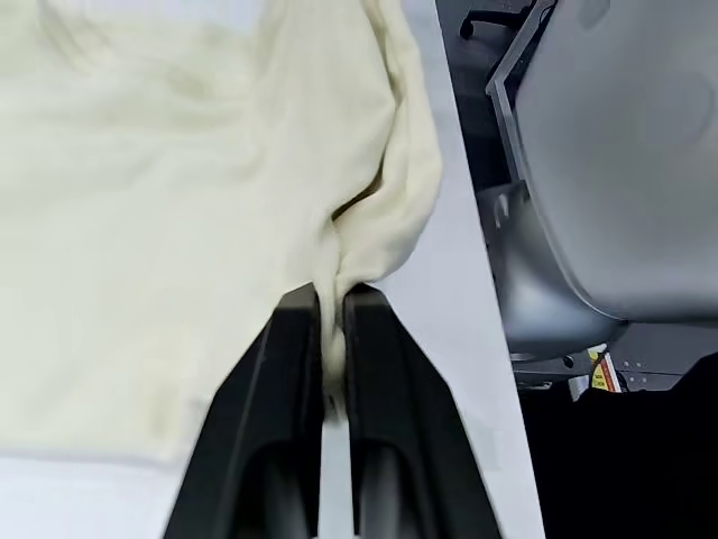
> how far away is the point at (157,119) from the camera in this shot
Measured from the camera, the point at (157,119) is 0.180 m away.
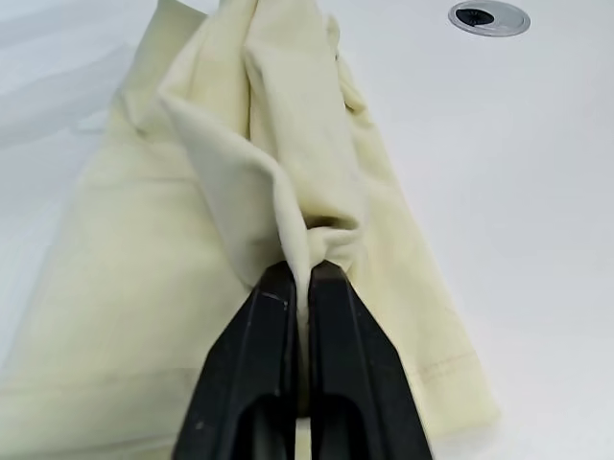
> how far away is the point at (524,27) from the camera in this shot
Measured from the camera, the point at (524,27) is 0.216 m away.
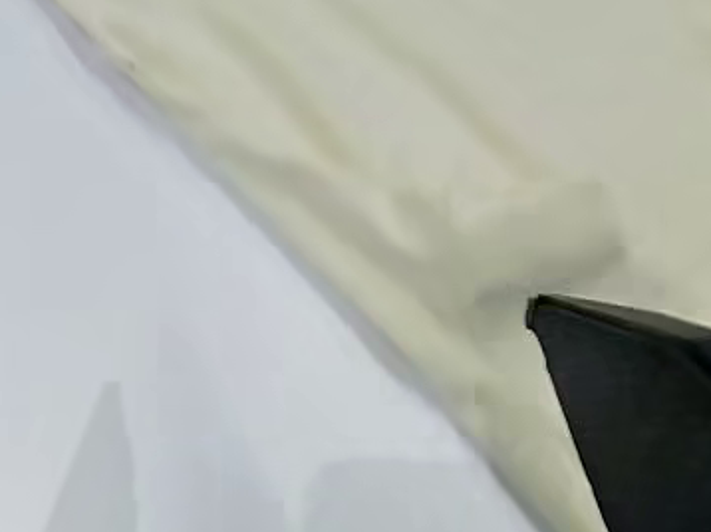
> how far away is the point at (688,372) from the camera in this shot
Measured from the camera, the point at (688,372) is 0.069 m away.
